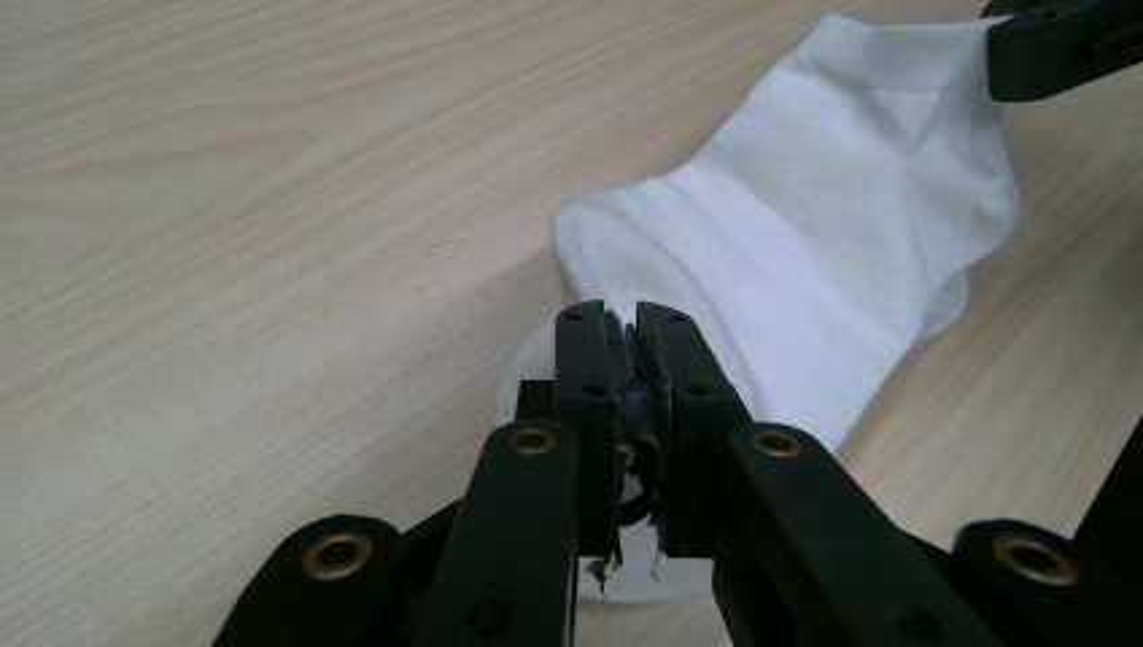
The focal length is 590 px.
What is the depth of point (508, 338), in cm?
16.4
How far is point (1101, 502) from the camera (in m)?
0.173
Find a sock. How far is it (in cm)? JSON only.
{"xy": [812, 235], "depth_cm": 17.0}
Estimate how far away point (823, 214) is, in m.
0.170
